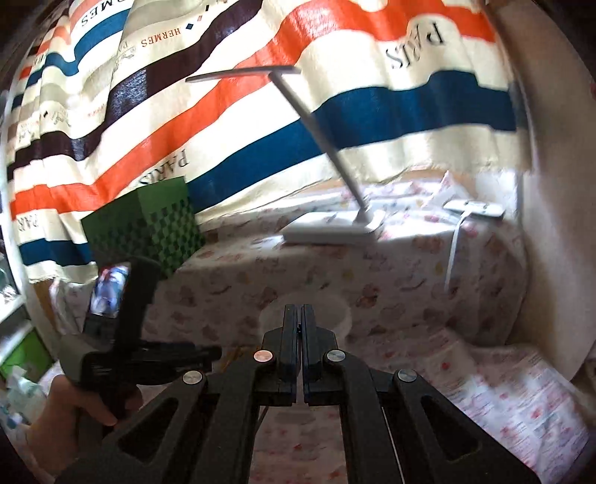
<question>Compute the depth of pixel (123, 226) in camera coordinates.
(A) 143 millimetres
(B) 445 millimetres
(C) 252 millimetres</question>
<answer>(C) 252 millimetres</answer>
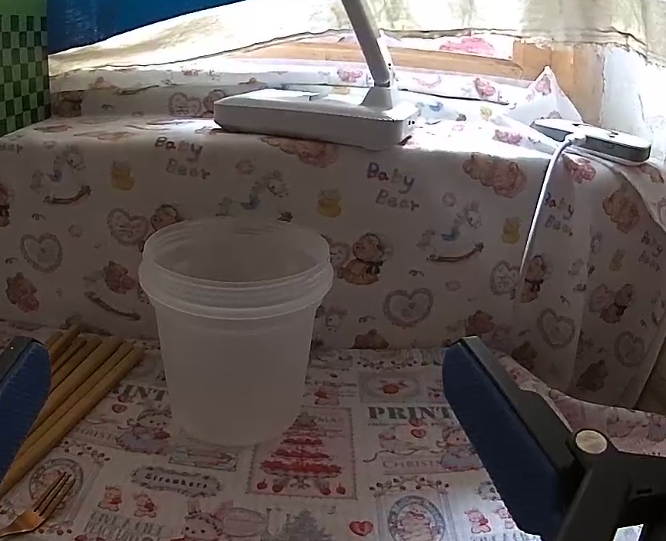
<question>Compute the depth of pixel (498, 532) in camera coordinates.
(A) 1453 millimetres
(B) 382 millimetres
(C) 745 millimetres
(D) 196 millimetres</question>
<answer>(D) 196 millimetres</answer>
